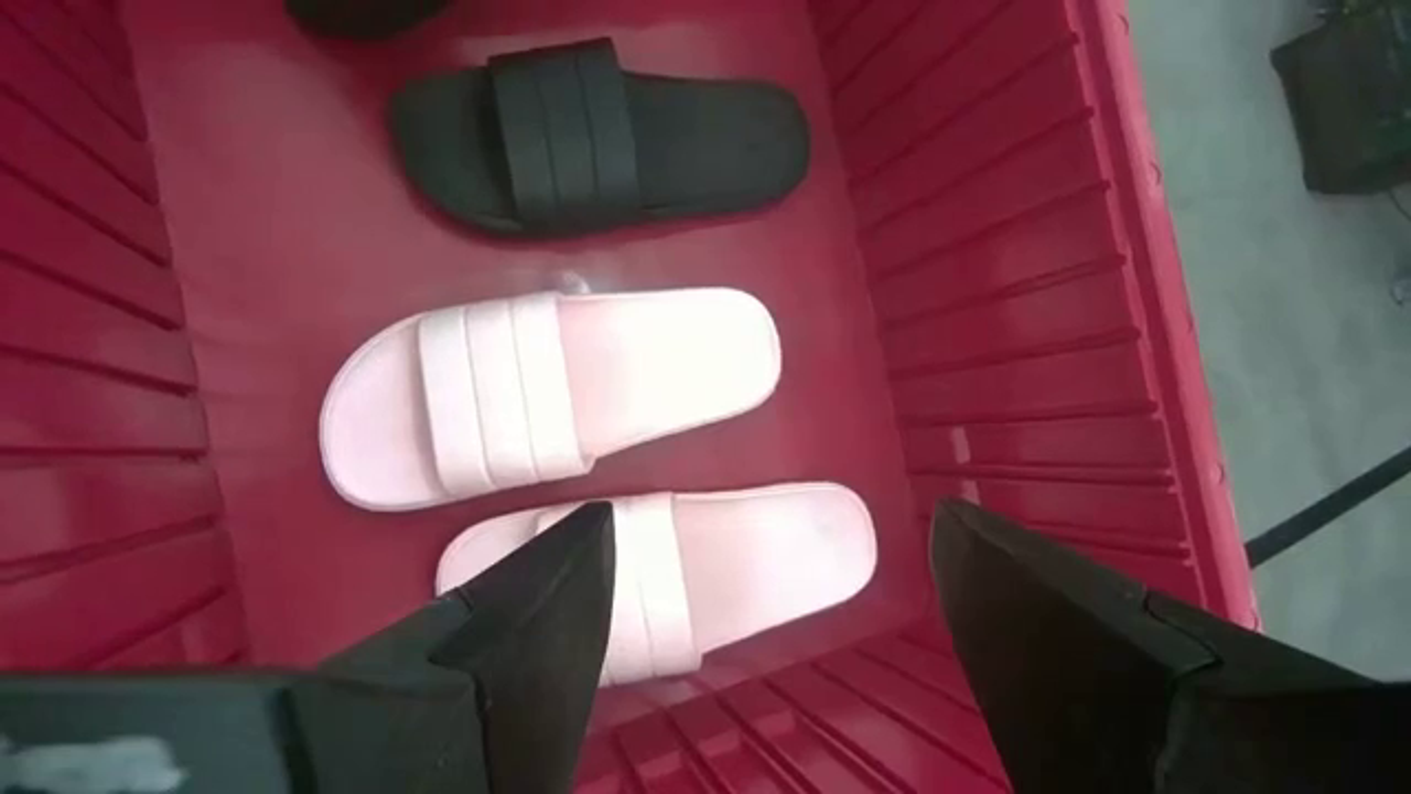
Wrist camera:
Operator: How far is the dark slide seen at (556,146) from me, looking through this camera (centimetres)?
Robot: About 38.1 centimetres.
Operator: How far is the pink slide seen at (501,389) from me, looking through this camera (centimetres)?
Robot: About 35.4 centimetres.
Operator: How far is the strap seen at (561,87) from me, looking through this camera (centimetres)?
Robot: About 38.4 centimetres.
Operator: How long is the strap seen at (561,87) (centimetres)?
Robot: I make the strap seen at (561,87) about 9.8 centimetres.
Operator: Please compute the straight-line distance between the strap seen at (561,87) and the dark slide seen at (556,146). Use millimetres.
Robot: Approximately 34 millimetres.
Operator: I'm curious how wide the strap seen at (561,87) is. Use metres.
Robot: Looks like 0.068 metres.
